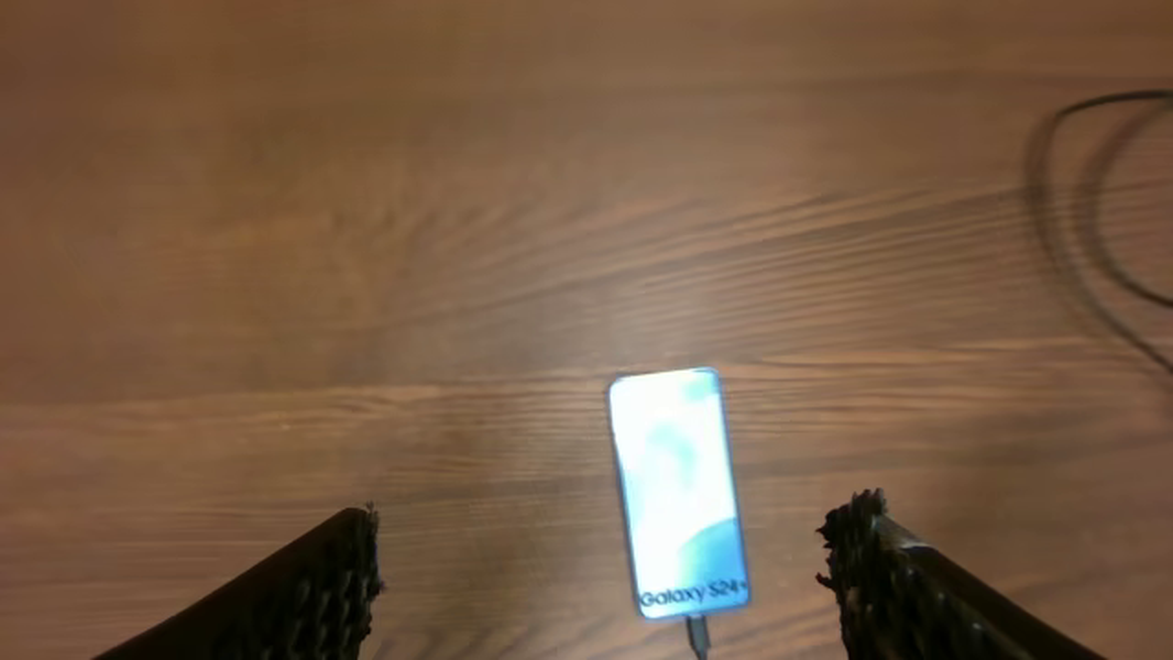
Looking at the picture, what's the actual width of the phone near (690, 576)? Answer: The phone near (690, 576): about 7.5 cm.
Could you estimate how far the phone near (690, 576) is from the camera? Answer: About 38.7 cm.
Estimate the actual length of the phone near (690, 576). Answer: around 15.7 cm
